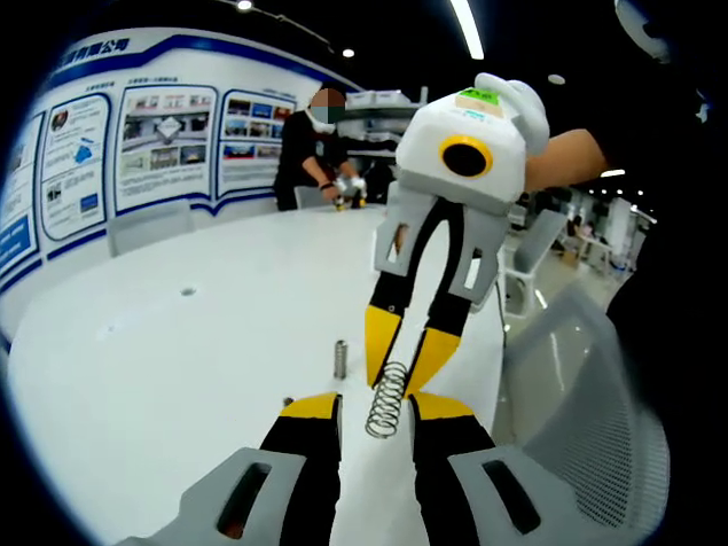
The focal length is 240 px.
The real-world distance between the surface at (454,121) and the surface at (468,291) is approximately 93 mm.
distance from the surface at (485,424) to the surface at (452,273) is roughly 219 mm
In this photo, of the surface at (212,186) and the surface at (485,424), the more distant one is the surface at (212,186).
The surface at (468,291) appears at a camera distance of 131 mm.
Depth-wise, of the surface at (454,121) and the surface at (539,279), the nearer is the surface at (454,121).
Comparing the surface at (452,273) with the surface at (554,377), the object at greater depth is the surface at (554,377).
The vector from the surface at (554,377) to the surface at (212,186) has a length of 2496 mm.
